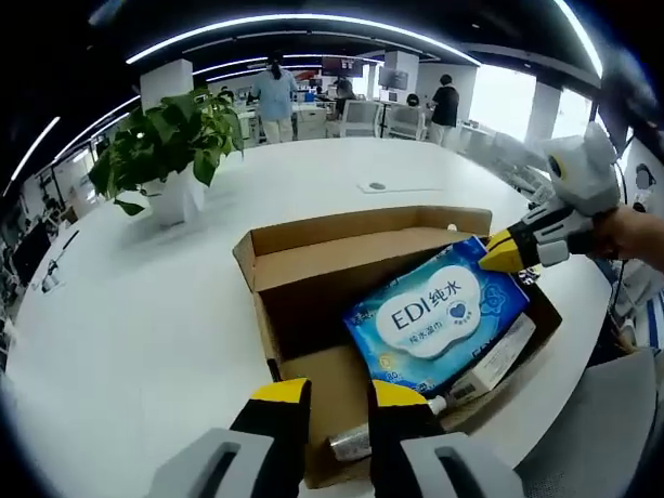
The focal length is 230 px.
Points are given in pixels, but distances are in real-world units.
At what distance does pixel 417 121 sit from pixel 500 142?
1.903 m

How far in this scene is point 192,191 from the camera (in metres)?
0.429

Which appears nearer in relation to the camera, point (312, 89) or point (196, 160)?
point (196, 160)

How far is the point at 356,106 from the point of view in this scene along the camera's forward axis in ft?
7.246

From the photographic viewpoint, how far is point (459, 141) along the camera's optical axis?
3285 mm

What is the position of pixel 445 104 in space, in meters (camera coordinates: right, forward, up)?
(1.579, 2.508, 2.146)

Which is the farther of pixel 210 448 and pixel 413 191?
pixel 413 191

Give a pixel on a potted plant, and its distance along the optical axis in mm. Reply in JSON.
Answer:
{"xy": [161, 156], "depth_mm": 301}

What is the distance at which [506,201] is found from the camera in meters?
0.585

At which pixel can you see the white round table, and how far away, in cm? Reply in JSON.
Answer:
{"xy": [145, 318], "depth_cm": 24.5}

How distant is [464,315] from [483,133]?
4729 mm

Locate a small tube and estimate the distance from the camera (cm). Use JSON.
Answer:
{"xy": [356, 437], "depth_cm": 13.1}

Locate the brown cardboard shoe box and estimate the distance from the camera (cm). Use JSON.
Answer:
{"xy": [308, 275], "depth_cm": 19.4}

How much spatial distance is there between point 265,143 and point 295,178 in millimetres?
2378

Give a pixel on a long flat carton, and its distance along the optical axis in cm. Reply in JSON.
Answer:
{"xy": [491, 356], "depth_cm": 15.2}

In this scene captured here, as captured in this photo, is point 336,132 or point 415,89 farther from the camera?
point 415,89

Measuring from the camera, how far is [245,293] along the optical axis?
28.9cm

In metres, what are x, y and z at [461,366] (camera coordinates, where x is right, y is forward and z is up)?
(0.108, 0.148, -0.094)

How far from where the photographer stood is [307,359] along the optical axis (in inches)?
8.56

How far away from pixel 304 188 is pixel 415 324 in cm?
43.7

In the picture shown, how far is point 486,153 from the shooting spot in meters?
3.303

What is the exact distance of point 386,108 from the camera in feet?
9.321
